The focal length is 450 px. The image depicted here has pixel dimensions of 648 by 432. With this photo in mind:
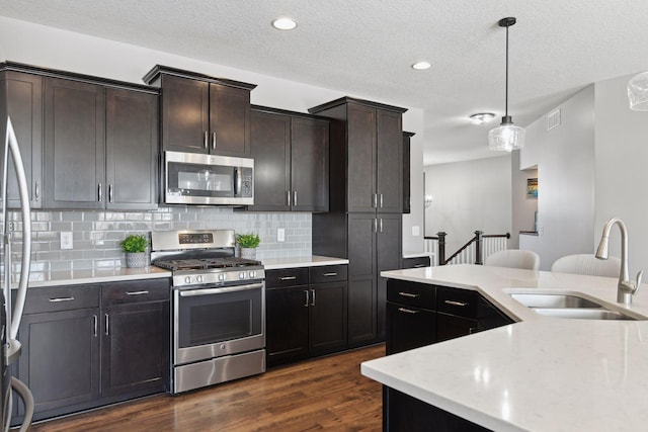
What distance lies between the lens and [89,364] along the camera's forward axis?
9.74 feet

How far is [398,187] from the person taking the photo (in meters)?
4.75

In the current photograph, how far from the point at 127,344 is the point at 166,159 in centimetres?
137

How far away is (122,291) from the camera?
3088 millimetres

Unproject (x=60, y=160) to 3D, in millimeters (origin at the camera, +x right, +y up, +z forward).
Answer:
(-1814, 383, 3109)

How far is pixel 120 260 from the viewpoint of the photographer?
3605mm

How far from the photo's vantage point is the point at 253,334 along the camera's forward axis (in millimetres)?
3641

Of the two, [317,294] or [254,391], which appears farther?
[317,294]

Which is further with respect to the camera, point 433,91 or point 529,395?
point 433,91

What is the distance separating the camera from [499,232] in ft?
33.8

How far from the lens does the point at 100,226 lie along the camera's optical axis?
353 cm

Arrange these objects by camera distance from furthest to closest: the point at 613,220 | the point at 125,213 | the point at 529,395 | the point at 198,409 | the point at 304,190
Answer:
the point at 304,190 > the point at 125,213 > the point at 198,409 > the point at 613,220 > the point at 529,395

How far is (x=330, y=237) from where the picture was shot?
4.54 metres

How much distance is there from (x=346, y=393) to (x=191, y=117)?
2416 millimetres

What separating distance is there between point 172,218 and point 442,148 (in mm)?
6464

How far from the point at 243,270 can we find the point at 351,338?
141 centimetres

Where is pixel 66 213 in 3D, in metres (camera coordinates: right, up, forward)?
(-1.93, 0.02, 3.38)

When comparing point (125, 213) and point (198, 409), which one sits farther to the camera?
point (125, 213)

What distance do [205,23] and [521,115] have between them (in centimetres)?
458

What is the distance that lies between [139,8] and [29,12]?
785mm

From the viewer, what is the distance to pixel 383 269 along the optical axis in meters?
4.62

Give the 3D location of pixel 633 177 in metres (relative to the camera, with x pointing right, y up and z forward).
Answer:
(3.01, 0.37, 4.39)

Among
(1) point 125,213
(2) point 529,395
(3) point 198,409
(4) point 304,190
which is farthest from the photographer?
(4) point 304,190
